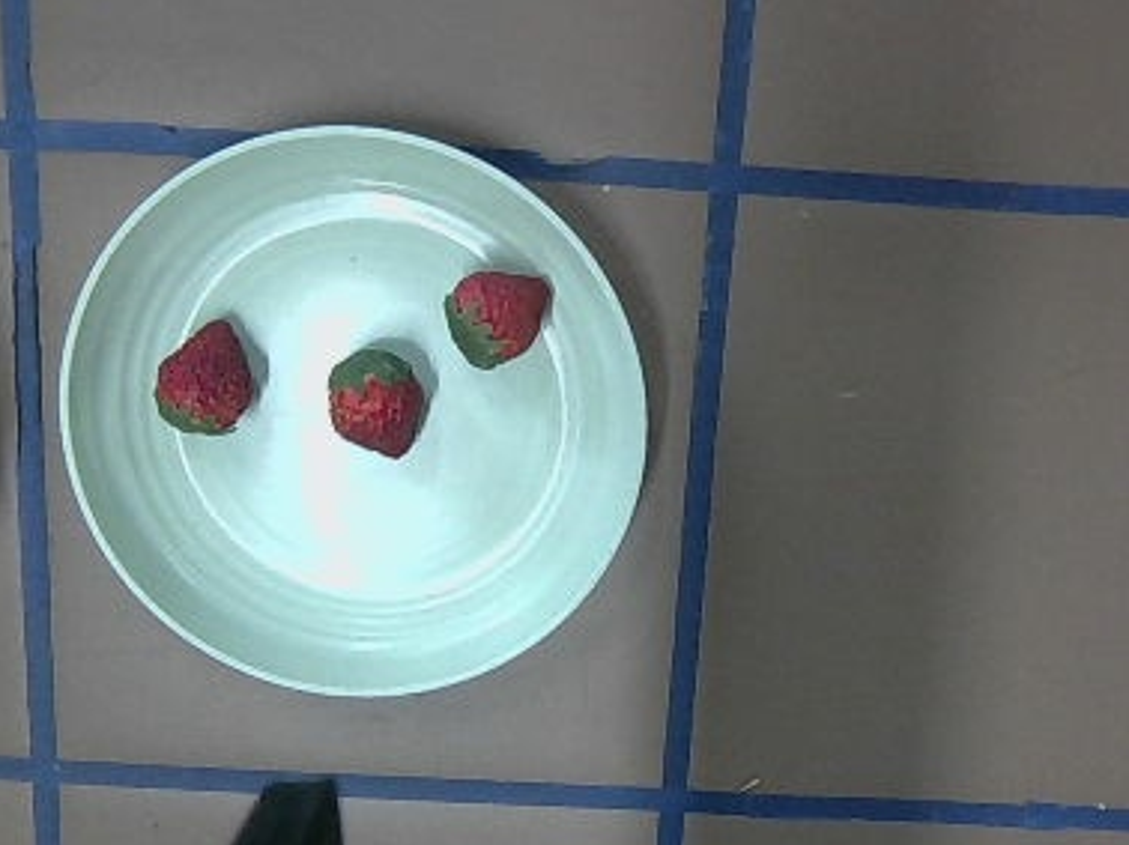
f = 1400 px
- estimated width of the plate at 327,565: 19.3cm
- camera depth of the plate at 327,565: 49.7cm
